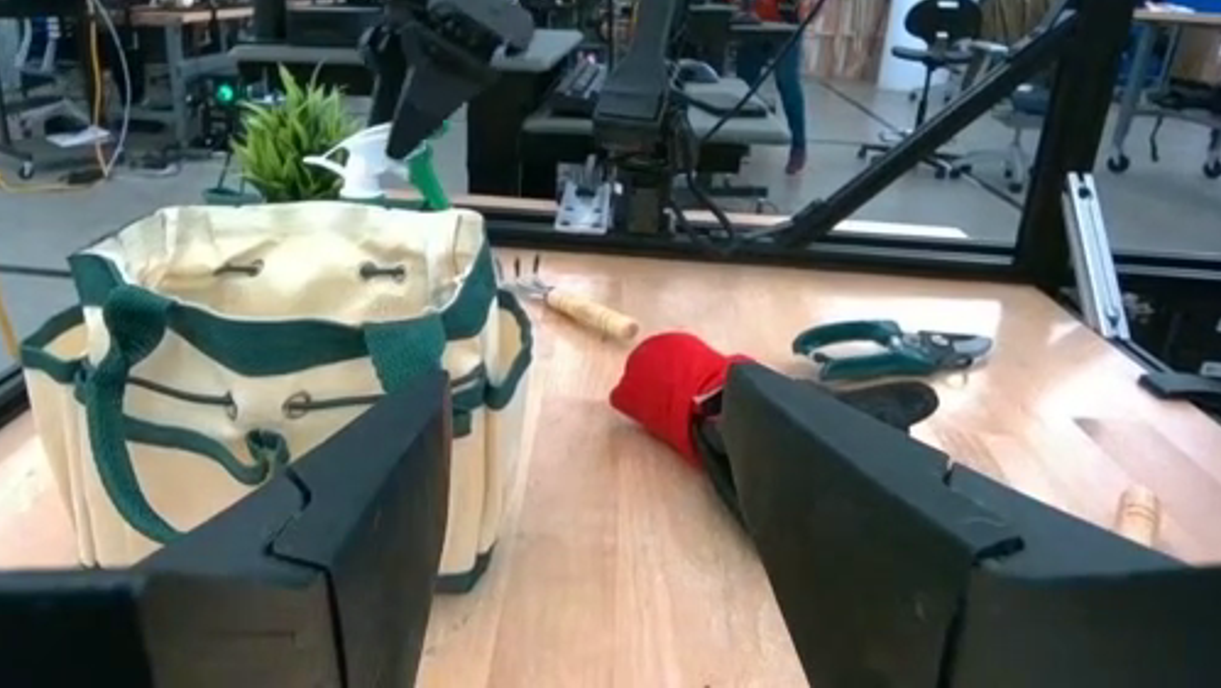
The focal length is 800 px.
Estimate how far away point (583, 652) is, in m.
0.306
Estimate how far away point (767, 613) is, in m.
0.328
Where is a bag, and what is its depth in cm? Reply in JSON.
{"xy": [238, 358], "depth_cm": 25.5}
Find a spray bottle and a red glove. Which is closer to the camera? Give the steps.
Spray bottle: at (368, 160), depth ≈ 48.0 cm
Red glove: at (674, 378), depth ≈ 43.2 cm
Depths: 43.2 < 48.0
Closer to the camera: red glove
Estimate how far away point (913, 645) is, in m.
0.065
